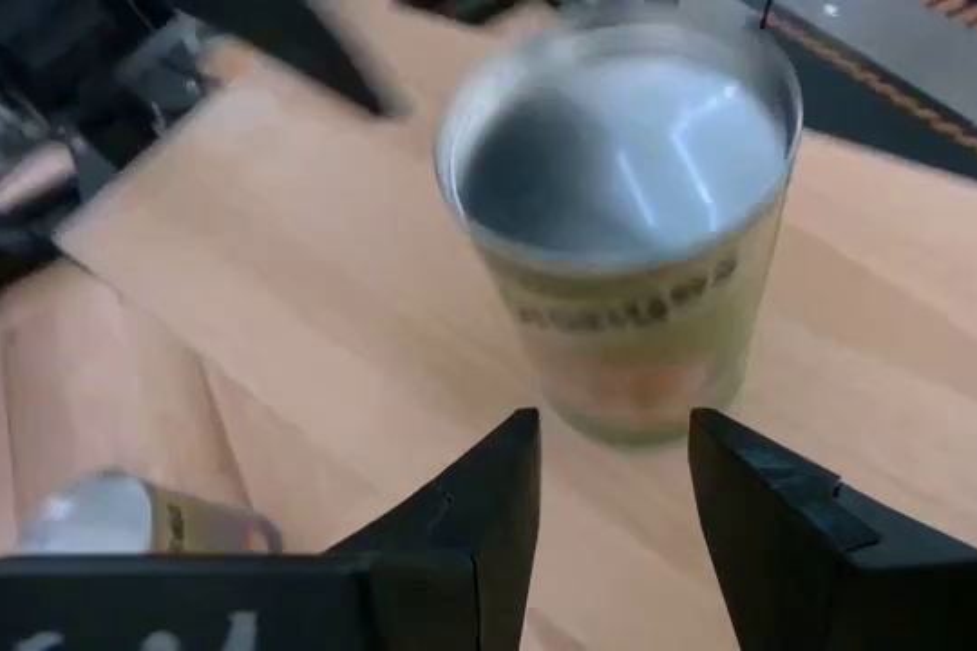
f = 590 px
Hey, is the can @ 111,514 within 12 cm of your fingertips right now?
(A) No (B) Yes
Answer:
A
